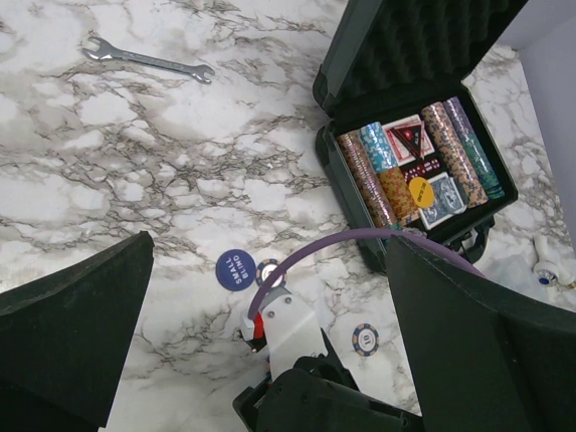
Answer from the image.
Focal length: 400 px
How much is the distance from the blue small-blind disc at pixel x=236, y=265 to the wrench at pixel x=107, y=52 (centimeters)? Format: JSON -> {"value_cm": 29.0}
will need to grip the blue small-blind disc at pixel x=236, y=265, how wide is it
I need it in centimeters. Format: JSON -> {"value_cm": 4.6}
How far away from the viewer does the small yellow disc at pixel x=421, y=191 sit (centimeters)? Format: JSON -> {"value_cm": 57.8}
